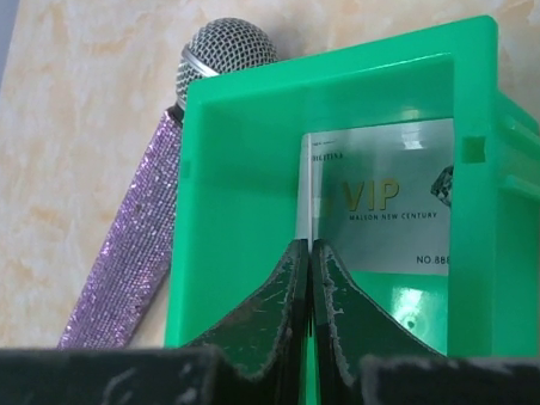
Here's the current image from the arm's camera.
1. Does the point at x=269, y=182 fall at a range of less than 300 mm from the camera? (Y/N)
Y
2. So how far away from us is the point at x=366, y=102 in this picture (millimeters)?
It's roughly 174 mm from the lens.
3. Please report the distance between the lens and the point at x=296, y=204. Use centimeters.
Roughly 22.7 cm from the viewpoint.
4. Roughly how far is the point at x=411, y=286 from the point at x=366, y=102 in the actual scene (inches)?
Close to 2.8 in.
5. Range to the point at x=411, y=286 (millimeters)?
192 mm from the camera.
